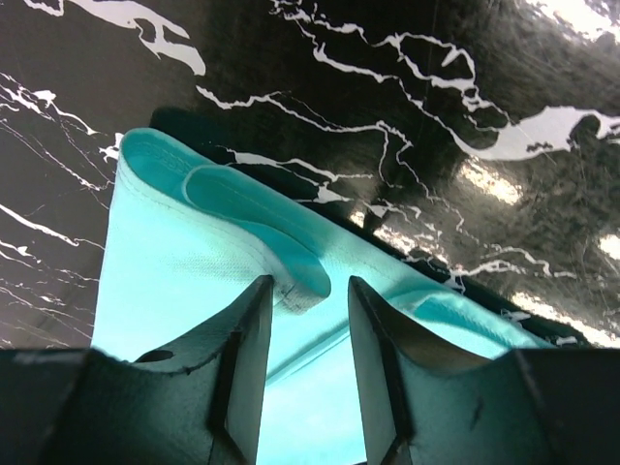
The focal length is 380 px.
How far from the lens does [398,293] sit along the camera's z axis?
0.16 metres

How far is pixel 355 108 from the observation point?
120mm

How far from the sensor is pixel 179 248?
0.534 feet

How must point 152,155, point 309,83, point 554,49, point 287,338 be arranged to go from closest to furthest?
1. point 554,49
2. point 309,83
3. point 152,155
4. point 287,338

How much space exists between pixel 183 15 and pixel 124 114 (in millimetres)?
50

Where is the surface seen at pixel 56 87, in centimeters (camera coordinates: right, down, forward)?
(-9.9, -5.7, 14.4)

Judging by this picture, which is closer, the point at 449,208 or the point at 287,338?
the point at 449,208

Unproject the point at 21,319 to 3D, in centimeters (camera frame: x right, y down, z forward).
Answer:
(-24.9, 7.0, 32.0)

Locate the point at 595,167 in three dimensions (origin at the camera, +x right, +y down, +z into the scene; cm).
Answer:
(8.4, -2.1, 11.2)

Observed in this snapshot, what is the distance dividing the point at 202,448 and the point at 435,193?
0.10 m

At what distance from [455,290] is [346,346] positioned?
0.229 feet

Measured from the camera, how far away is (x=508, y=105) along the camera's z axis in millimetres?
107

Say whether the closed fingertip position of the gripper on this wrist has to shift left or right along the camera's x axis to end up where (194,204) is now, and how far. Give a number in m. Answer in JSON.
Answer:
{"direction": "left", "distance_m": 0.043}

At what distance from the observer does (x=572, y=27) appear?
0.299 ft

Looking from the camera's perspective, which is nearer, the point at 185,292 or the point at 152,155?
the point at 152,155

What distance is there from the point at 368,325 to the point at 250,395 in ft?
0.12

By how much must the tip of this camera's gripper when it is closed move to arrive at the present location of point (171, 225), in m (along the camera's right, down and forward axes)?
(-0.055, -0.024, 0.002)

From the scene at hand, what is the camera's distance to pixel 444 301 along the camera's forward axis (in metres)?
0.16

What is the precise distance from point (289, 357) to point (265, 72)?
16.6 centimetres

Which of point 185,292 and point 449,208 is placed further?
point 185,292

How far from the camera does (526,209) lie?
0.420ft

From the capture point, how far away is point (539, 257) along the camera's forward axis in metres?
0.14

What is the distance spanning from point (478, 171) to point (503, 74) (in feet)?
0.10

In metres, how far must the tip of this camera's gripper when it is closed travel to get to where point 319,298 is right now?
0.009

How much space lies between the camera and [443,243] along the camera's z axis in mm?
147

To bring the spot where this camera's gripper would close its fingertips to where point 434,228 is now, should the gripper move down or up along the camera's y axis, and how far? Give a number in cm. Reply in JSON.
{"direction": "up", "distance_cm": 2.3}

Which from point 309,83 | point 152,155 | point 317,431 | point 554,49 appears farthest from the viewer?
point 317,431
